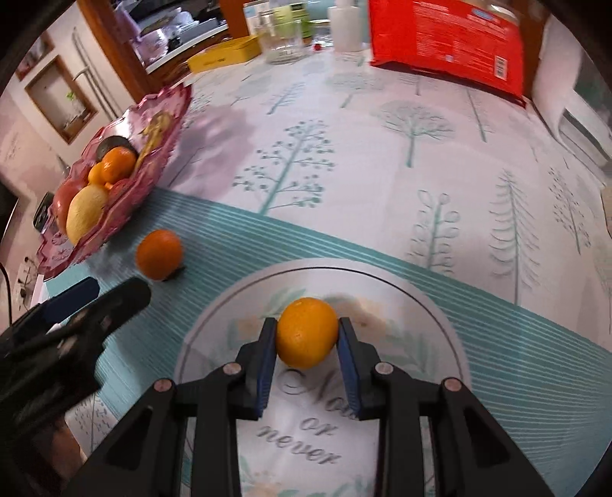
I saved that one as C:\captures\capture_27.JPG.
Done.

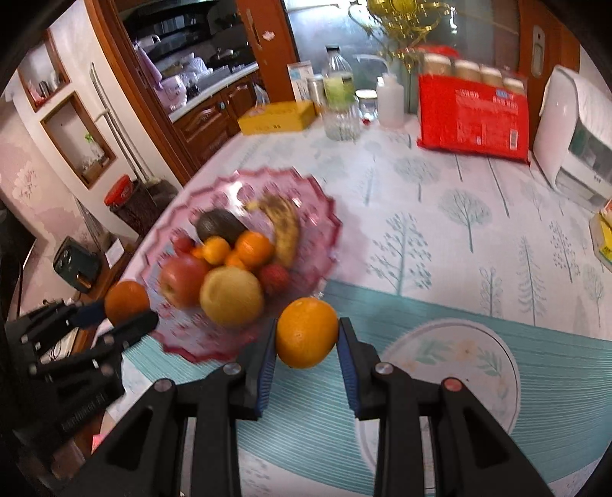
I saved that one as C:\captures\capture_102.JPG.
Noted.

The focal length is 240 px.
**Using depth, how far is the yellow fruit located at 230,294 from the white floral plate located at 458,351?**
Just about 25.0 centimetres.

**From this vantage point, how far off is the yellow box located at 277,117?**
47.9 centimetres.

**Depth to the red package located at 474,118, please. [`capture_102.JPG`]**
Looks like 29.4 centimetres.

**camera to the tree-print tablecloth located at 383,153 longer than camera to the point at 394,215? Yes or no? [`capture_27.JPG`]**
yes

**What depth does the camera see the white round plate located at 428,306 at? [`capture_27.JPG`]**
Maybe 13.2 centimetres.

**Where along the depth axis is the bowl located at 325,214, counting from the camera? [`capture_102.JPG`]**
25.5 centimetres from the camera.

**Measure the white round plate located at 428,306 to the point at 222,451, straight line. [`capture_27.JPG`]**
~13.5 centimetres

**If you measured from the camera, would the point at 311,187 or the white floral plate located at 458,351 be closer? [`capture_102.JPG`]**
The white floral plate located at 458,351 is closer to the camera.

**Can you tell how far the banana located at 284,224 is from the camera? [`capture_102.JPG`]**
The depth is 27.2 centimetres.

